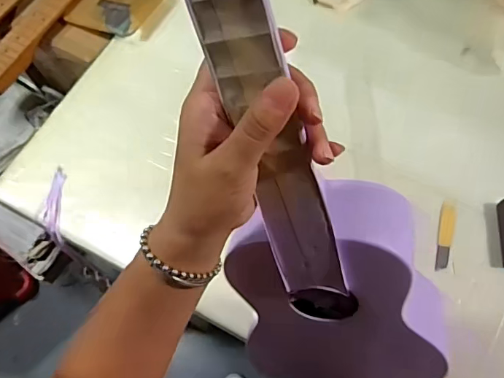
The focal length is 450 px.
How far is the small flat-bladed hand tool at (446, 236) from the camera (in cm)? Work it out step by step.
Edges: (449, 202), (441, 270)
True size parallel to the image plane ≈ 9.7 cm
Size in the image = √((449 - 441)² + (270 - 202)²) = 68 px
Depth = focal length × true size / size in the image = 450 × 9.7 / 68 = 64.2 cm
